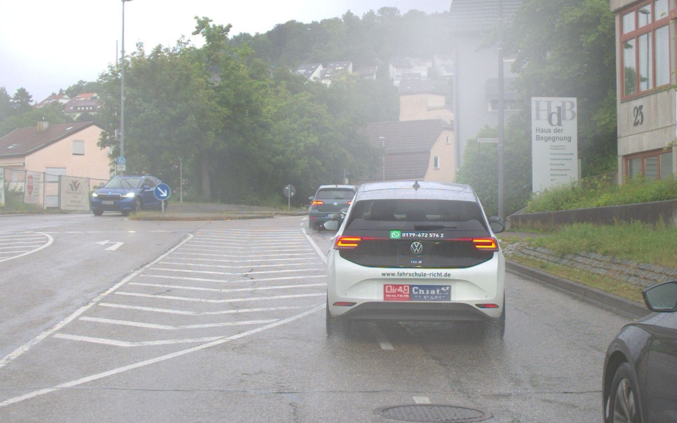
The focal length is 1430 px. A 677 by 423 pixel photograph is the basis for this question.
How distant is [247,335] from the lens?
1435 cm

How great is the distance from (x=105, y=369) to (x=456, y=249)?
348cm

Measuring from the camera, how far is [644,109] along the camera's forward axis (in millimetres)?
38349

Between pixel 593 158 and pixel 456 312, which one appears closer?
pixel 456 312

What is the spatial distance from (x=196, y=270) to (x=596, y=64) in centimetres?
2131

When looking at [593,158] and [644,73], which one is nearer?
[644,73]

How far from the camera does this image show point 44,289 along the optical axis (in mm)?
19772

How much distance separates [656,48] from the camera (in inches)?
1510

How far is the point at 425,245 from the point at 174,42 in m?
57.6

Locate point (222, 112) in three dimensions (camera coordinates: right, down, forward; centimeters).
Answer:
(-582, -493, 7171)

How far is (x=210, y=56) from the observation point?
79.6 meters

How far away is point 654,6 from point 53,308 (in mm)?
25157

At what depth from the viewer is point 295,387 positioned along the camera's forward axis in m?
10.9

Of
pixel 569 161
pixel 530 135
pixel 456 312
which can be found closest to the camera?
pixel 456 312

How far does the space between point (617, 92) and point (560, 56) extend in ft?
7.99

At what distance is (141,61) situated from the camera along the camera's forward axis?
230 feet

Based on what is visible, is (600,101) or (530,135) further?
(530,135)

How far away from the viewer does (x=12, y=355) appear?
1269cm

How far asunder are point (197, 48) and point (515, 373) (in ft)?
200

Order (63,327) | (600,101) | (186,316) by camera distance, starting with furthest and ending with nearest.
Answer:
1. (600,101)
2. (186,316)
3. (63,327)

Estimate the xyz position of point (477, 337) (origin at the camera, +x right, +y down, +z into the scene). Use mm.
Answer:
(1295, 1173, 13374)

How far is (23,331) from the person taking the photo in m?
14.6

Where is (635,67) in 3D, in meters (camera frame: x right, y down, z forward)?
(8.14, -3.90, 39.20)
